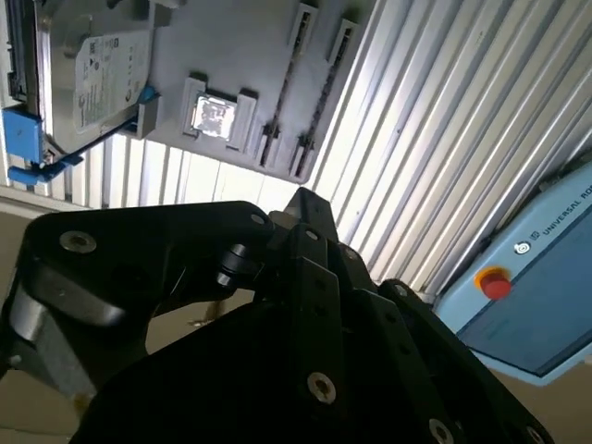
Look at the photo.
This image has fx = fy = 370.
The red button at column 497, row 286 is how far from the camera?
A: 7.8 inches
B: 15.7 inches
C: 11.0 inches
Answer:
B
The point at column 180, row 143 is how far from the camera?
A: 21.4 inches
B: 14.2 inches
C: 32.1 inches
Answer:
B
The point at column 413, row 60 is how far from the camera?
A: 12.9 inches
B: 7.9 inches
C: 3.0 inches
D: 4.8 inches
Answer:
A
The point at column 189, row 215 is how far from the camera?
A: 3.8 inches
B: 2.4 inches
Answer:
A
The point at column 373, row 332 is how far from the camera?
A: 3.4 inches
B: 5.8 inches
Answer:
A
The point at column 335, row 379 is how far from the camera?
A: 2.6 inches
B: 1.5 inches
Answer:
A
